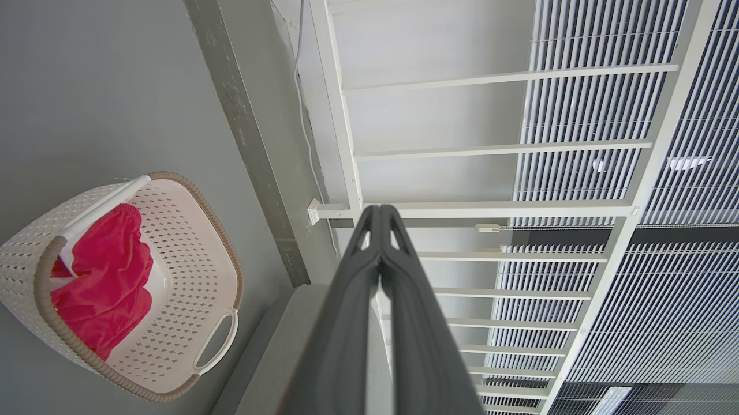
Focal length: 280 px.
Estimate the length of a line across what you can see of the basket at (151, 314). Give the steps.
True span ≈ 28.9 cm
Edges: (65, 202), (199, 375)
Span in pixels = √((199 - 65)² + (375 - 202)²) = 219 px
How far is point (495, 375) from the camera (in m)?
1.267
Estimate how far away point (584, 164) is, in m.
0.794
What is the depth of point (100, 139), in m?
0.410
